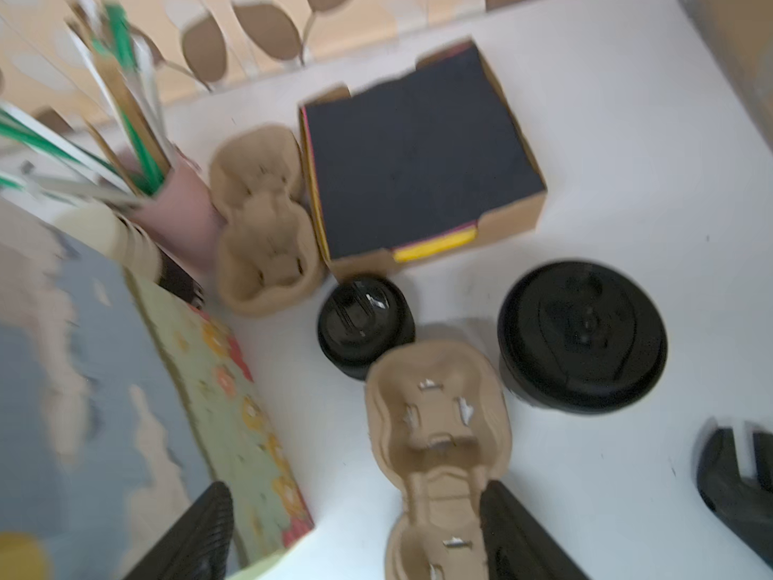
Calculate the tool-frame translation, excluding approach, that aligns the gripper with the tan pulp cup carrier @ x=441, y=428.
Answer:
Right: 8.1cm and down: 14.7cm
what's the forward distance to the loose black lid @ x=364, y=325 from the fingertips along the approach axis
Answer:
21.4cm
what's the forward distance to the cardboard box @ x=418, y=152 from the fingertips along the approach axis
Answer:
32.7cm
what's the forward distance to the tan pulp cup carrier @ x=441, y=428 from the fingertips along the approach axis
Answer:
17.5cm
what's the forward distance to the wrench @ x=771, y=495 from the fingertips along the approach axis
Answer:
9.9cm
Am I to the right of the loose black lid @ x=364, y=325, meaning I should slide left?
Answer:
No
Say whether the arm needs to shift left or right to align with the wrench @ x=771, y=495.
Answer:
Right
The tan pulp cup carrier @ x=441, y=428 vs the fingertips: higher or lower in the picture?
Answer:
Higher
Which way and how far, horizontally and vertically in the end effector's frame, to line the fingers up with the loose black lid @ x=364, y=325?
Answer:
Right: 1.3cm and down: 7.2cm
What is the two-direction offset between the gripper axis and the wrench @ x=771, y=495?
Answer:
Right: 28.1cm and down: 12.6cm
